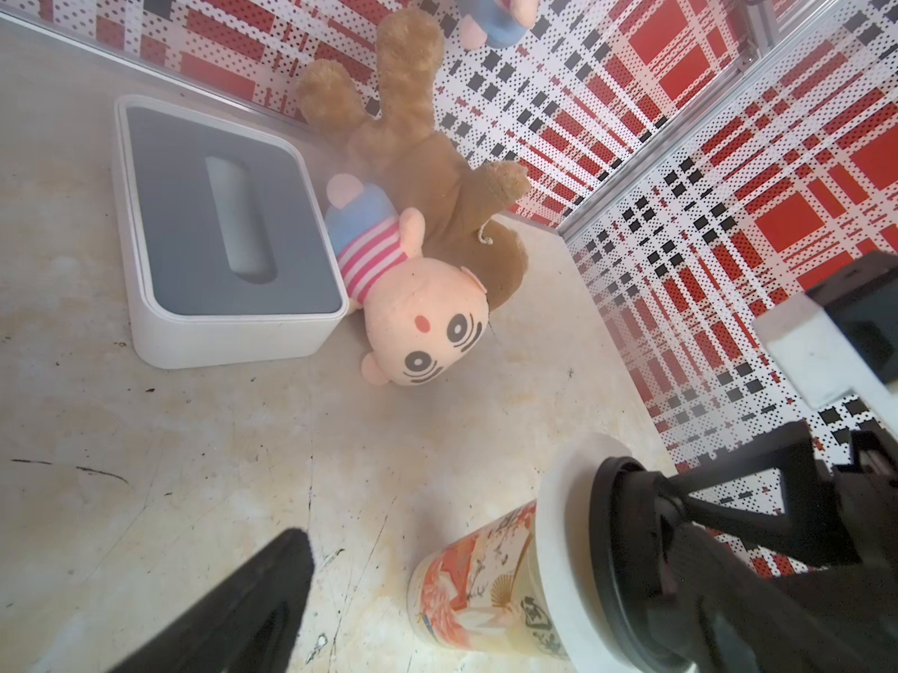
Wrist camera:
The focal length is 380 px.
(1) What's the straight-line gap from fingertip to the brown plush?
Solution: 0.346 metres.
